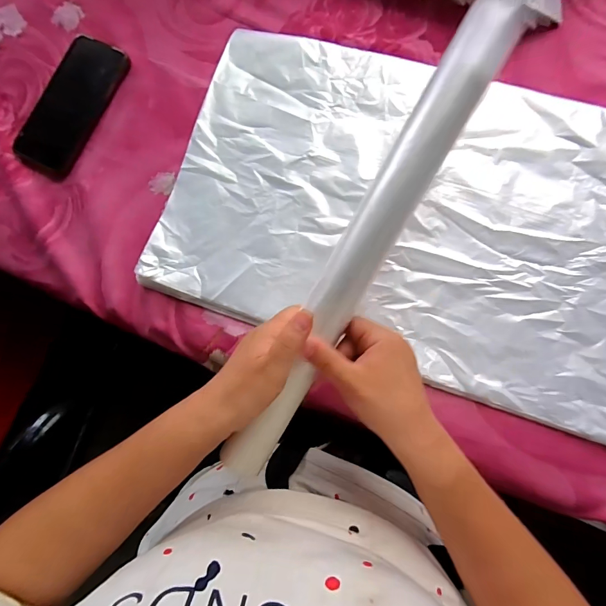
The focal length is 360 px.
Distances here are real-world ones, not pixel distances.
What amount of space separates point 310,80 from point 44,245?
0.34m

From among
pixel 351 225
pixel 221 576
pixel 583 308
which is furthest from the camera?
pixel 583 308

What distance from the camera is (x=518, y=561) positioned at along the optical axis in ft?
0.83

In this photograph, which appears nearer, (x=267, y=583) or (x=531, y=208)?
(x=267, y=583)

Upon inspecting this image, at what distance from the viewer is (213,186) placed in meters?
0.39

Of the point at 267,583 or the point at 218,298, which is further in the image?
the point at 218,298

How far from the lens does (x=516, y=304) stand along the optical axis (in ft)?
1.13

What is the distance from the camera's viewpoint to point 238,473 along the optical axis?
30.8cm

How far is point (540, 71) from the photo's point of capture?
36.8cm

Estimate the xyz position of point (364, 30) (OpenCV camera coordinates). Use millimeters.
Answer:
(66, -298, 396)

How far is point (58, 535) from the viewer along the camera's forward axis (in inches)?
9.60

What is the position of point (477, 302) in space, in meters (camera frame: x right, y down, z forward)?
(0.167, -0.001, 0.351)

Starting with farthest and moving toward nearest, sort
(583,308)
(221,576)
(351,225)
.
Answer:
(583,308) > (351,225) > (221,576)

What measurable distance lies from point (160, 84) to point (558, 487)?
0.58m

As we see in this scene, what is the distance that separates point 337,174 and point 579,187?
0.23 meters

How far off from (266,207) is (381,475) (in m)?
0.30

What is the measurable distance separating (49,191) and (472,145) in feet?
1.53

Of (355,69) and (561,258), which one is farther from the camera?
(355,69)

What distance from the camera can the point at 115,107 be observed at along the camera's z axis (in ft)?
1.37

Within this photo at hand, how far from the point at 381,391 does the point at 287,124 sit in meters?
0.29

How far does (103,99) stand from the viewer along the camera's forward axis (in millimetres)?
416

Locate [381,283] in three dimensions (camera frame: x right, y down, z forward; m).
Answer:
(0.077, -0.020, 0.359)

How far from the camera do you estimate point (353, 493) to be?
0.35 metres
